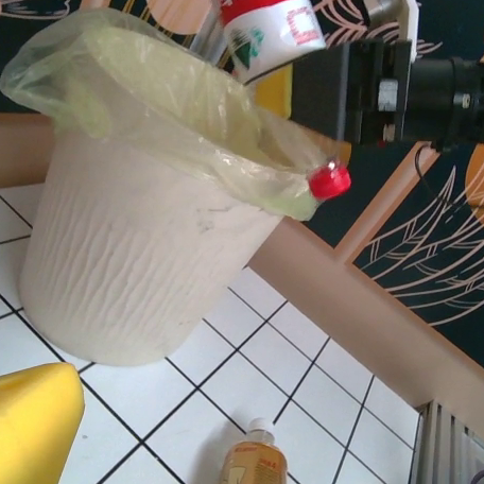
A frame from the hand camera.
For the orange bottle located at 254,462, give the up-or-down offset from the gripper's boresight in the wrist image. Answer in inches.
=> Down 12.1in
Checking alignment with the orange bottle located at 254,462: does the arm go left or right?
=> Left
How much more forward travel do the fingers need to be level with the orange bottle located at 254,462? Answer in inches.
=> 7.6in
